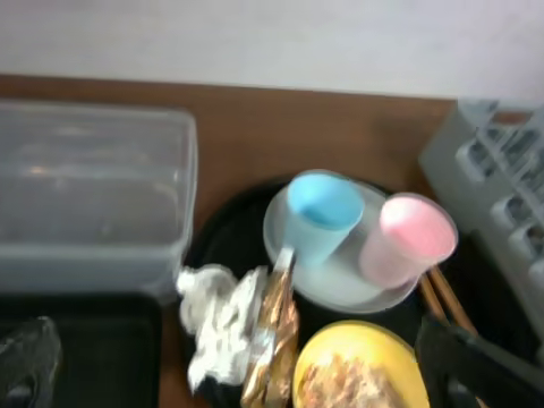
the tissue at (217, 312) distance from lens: 325 mm
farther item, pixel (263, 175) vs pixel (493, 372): pixel (263, 175)
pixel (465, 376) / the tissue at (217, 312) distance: 268 mm
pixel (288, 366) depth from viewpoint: 323 mm
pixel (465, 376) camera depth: 79 mm
